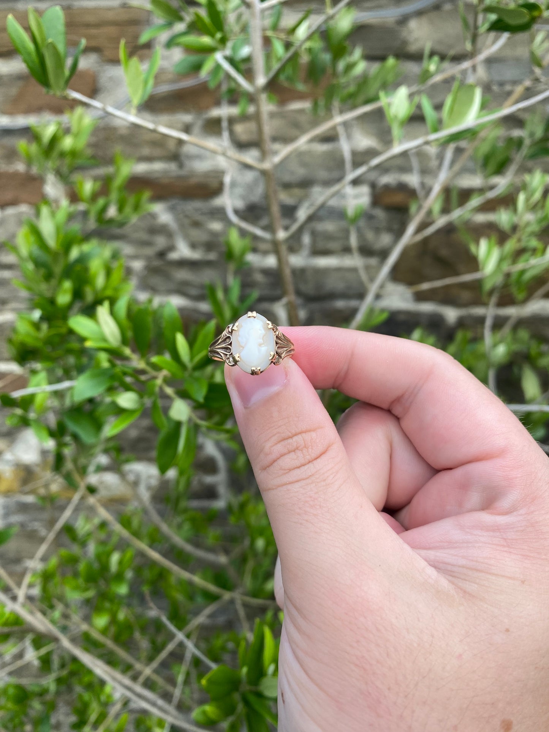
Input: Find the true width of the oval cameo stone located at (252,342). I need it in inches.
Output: 0.4 in
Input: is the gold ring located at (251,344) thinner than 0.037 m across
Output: Yes
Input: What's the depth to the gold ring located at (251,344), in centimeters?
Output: 13.5 cm
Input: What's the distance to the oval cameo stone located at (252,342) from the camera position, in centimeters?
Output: 13.5 cm
